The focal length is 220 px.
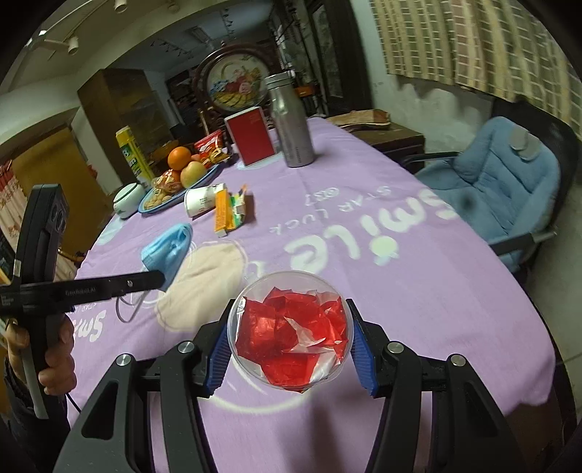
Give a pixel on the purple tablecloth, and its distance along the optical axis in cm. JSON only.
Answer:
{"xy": [418, 291], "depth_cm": 18.6}

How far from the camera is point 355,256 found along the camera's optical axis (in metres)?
0.243

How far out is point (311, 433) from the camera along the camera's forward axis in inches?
5.00

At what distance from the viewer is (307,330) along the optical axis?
0.090 m

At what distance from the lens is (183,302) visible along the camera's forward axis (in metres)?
0.265

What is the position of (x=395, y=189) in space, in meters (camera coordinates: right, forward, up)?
(0.153, 0.298, 0.086)

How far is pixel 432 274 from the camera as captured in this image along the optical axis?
192 millimetres

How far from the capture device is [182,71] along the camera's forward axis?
3067 millimetres

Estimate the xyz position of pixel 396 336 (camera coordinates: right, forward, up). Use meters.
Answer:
(0.089, 0.165, -0.075)

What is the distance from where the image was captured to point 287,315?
0.310ft

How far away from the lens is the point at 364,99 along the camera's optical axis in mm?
1390

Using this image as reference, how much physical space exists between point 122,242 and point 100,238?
26.9 centimetres

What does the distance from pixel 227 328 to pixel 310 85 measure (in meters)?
2.684

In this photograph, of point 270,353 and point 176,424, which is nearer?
point 176,424

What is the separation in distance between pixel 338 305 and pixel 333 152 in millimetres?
439

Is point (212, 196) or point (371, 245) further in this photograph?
point (212, 196)

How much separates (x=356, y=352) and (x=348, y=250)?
174mm

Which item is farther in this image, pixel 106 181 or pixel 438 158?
pixel 106 181
